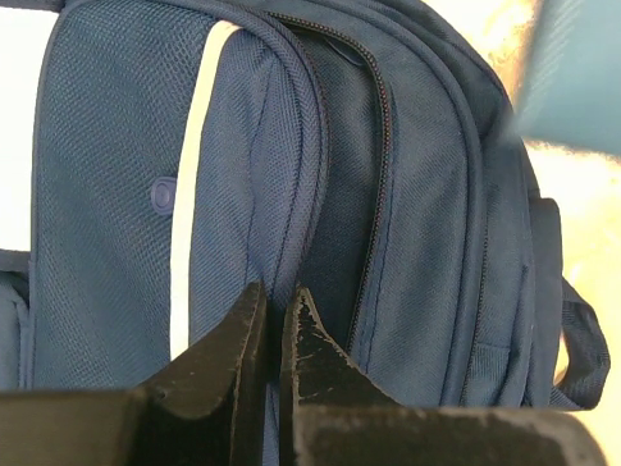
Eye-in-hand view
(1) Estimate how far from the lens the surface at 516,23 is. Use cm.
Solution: 25.9 cm
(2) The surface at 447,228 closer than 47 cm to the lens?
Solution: yep
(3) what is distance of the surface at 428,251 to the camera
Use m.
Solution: 0.195 m
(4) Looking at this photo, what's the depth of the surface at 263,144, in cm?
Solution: 14.8 cm
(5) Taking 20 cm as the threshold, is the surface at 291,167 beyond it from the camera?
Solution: nope
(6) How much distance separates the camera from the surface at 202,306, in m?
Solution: 0.162 m
